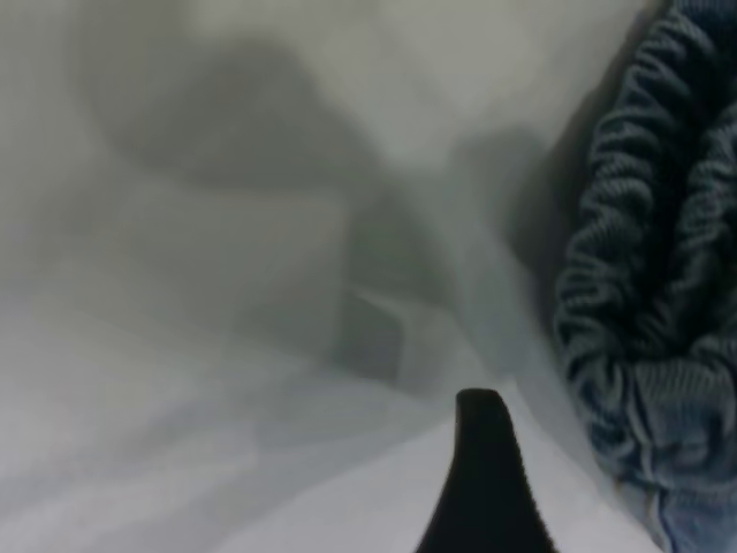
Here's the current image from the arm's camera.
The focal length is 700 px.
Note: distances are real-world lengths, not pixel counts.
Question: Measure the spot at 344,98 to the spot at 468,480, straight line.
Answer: approx. 5.6 cm

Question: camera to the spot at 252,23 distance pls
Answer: approx. 9.1 cm

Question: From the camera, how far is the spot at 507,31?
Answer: approx. 11.5 cm

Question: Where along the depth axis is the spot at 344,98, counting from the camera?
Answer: approx. 10.2 cm

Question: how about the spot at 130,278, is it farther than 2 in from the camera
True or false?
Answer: true

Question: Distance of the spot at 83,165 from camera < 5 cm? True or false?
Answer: false

